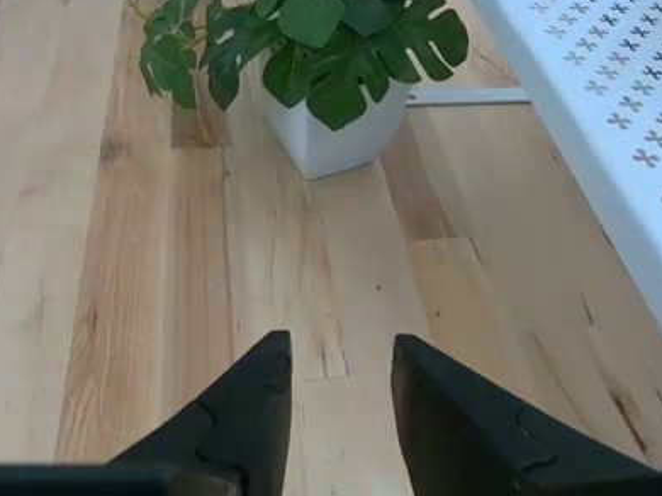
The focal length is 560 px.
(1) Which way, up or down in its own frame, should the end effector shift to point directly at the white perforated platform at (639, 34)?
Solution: up
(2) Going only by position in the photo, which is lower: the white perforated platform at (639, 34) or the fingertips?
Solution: the fingertips
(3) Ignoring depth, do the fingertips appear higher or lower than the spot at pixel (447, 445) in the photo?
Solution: higher
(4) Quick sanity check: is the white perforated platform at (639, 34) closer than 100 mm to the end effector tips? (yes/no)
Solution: no
